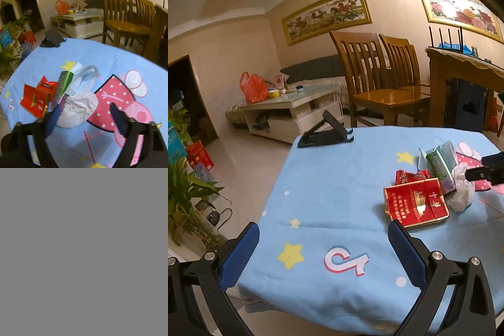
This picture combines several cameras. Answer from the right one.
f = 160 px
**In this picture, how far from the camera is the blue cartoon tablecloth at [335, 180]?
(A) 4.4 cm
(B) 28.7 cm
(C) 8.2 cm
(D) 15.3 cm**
B

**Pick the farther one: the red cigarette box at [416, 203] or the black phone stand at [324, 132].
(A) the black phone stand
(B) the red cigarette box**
A

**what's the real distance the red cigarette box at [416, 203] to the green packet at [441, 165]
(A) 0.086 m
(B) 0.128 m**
A

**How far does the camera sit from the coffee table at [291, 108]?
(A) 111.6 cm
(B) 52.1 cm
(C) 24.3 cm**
A

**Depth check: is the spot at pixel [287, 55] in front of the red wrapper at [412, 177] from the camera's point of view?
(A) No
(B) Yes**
A

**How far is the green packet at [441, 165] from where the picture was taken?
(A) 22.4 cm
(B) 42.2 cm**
A

